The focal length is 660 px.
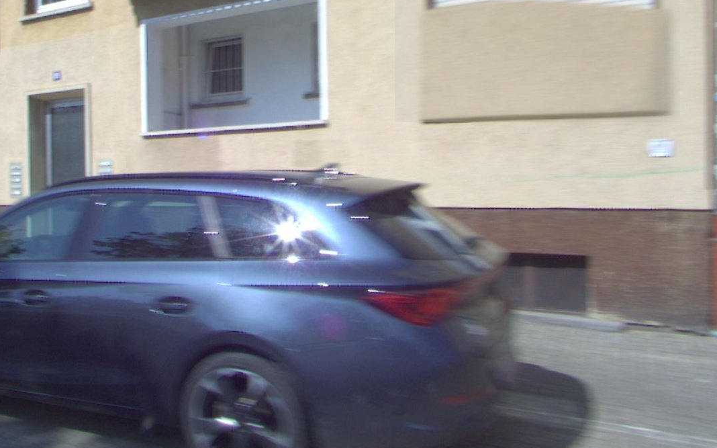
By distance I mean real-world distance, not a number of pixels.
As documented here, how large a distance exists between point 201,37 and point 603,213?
227 inches

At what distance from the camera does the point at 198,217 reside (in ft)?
11.0

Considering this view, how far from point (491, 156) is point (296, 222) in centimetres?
368

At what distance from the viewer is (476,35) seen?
6522 millimetres

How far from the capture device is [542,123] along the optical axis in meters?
6.27

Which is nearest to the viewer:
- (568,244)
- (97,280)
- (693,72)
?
(97,280)

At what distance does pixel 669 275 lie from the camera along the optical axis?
5977 millimetres

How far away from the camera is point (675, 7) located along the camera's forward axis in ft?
19.1

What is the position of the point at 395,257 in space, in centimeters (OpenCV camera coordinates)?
(15, 14, 295)

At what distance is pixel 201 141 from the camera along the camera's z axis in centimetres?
772

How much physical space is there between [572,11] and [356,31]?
2020 mm

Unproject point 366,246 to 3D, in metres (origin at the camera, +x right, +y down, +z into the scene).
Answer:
(0.03, 0.09, 2.97)

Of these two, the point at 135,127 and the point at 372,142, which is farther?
the point at 135,127

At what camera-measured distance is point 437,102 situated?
22.0 ft

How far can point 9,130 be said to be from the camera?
9024mm

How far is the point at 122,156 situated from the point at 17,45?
2638 millimetres

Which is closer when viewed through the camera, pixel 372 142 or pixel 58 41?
pixel 372 142

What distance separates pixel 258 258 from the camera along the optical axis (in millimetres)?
3032

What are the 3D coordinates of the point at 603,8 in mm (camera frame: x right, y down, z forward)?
(2089, -1808, 6080)

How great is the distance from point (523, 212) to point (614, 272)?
0.87 metres

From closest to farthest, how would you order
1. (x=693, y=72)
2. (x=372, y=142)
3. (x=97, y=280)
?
(x=97, y=280) < (x=693, y=72) < (x=372, y=142)

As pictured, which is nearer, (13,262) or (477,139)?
(13,262)

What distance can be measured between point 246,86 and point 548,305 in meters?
4.68
